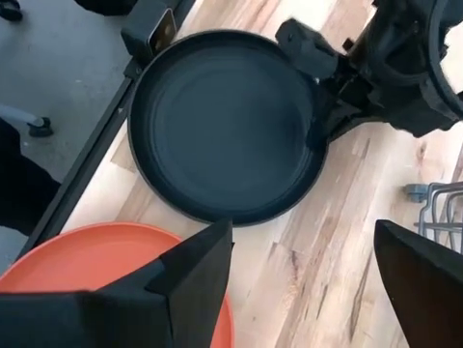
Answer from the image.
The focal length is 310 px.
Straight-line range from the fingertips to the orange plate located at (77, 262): 254 mm.
